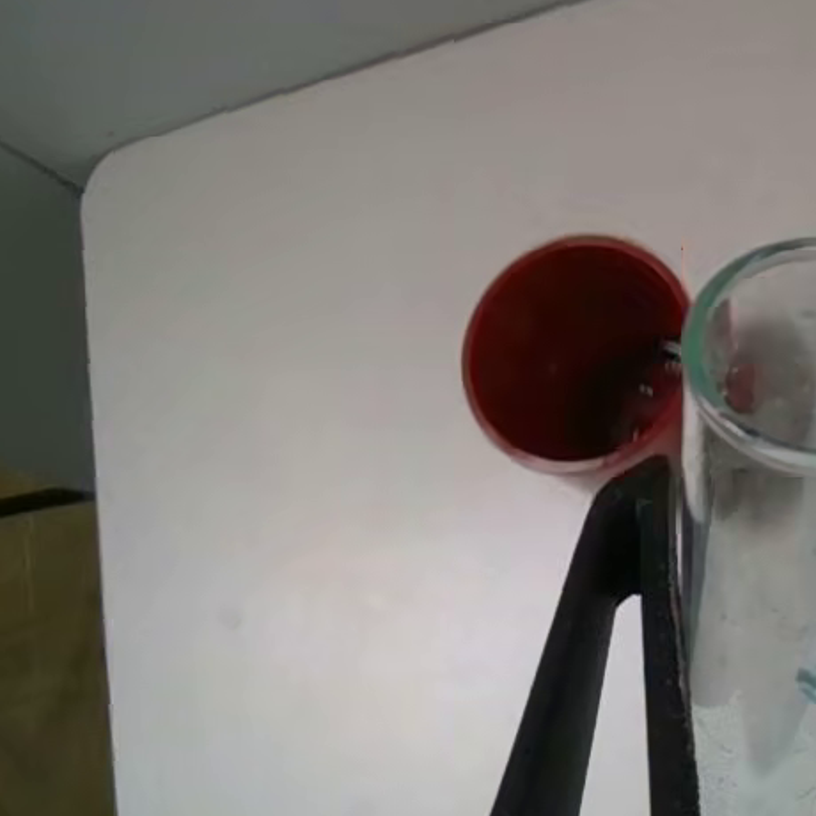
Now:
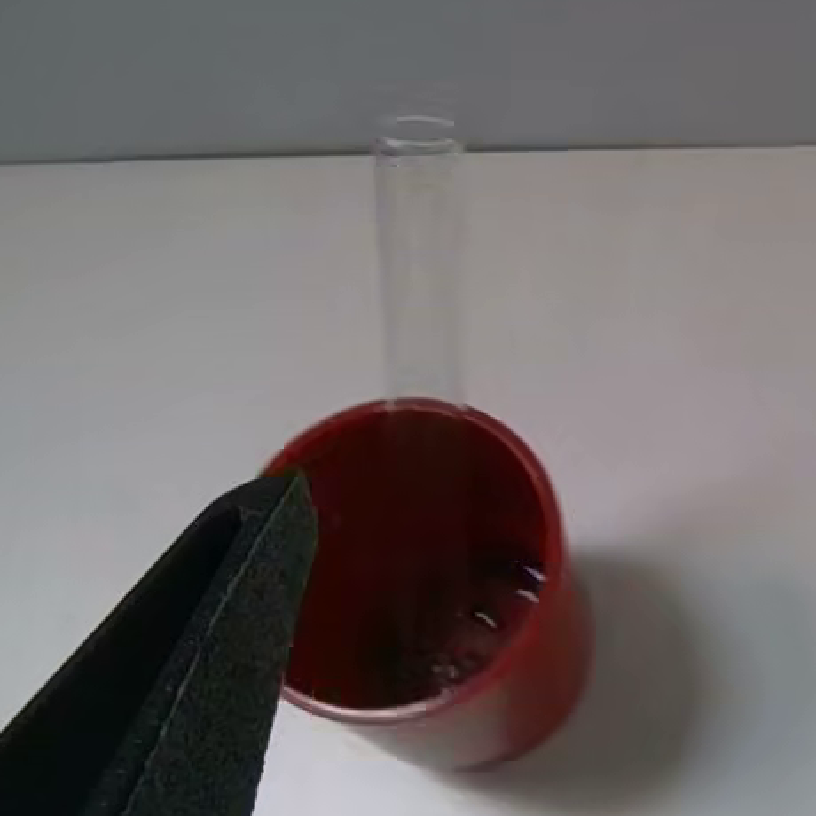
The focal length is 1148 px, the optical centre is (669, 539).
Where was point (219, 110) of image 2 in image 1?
[328, 41]
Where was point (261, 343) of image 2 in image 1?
[416, 221]
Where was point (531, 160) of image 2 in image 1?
[582, 9]
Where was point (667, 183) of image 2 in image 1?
out of view
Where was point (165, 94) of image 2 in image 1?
[286, 40]
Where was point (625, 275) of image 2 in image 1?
[683, 89]
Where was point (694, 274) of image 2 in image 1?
[738, 72]
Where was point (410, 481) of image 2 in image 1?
[571, 299]
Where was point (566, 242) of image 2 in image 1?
[629, 73]
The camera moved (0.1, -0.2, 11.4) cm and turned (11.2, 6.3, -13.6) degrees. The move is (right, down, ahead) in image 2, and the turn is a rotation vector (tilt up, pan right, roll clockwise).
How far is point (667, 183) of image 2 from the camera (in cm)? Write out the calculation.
Match in image 1: out of view, so can't triangulate
Depth ≈ 42.1 cm
